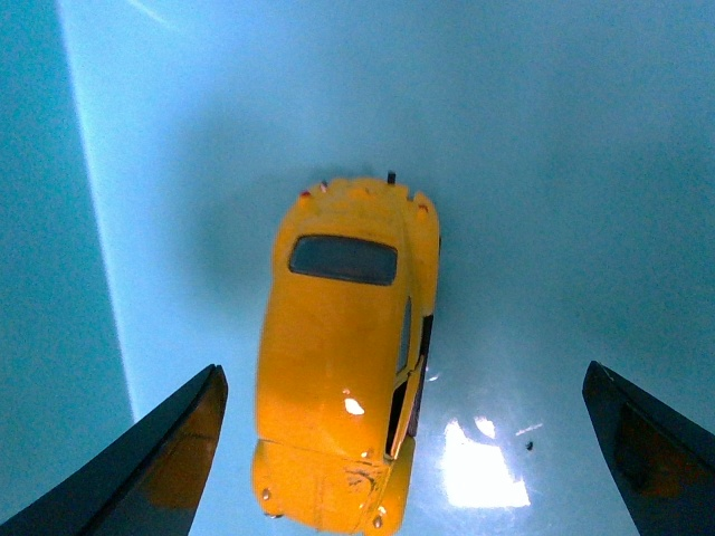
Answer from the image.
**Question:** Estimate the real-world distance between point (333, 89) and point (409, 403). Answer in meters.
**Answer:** Around 0.095 meters, point to point.

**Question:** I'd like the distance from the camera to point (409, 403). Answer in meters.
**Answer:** Roughly 0.109 meters from the viewpoint.

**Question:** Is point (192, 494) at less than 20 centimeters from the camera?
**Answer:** Yep.

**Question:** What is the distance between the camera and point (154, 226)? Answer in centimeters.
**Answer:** Looks like 15.6 centimeters.

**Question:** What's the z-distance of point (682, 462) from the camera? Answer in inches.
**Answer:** The camera is 2.9 inches from point (682, 462).

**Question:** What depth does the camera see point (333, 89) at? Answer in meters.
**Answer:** It's roughly 0.137 meters from the lens.

